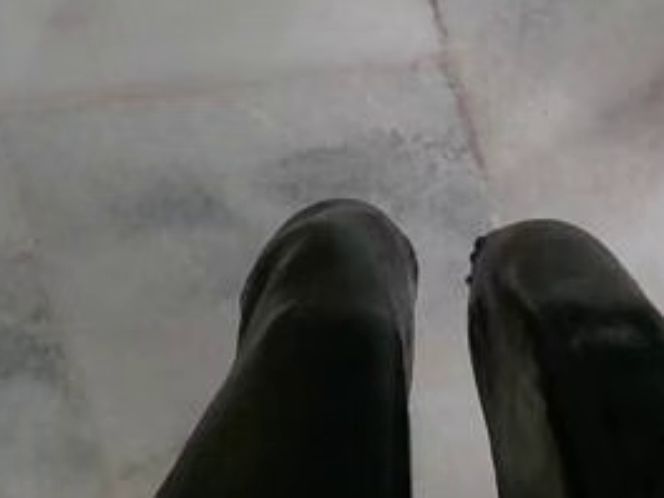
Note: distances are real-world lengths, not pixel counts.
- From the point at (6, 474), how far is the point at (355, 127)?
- 31.6 cm
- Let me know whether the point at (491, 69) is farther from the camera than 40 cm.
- yes
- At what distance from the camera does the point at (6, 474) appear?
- 67.7 cm
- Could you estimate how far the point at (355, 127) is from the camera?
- 63.8 cm
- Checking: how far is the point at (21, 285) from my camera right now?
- 66.8 cm
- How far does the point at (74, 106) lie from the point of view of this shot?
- 66.0 cm
